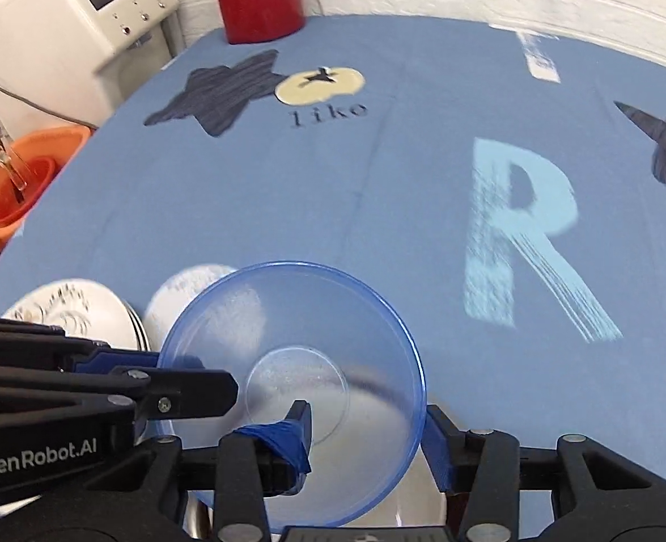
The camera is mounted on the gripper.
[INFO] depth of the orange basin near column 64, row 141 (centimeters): 72.6
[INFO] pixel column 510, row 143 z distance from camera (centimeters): 38.3
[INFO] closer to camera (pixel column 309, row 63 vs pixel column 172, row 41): pixel column 309, row 63
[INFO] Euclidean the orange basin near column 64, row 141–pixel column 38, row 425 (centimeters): 88.4
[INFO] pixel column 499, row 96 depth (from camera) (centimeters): 44.1
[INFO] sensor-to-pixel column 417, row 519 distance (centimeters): 20.1
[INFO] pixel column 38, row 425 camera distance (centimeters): 6.7
